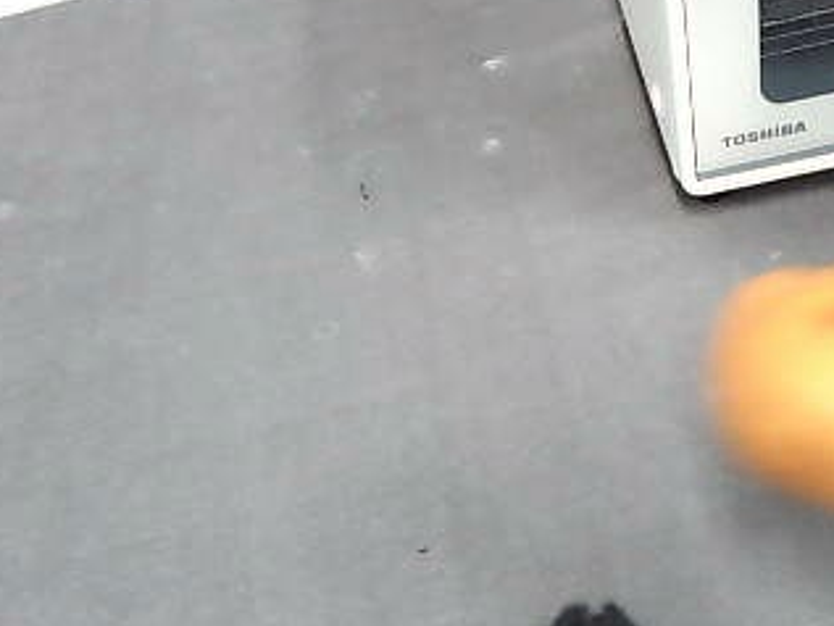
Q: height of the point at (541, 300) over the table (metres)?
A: Its height is 0.000 meters.
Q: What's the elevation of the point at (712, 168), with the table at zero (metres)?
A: Its height is 0.034 meters.
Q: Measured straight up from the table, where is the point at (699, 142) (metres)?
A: It's 0.053 meters up.
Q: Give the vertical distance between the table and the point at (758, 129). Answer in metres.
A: It's 0.054 meters up.
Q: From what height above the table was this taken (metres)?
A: It's 0.430 meters up.
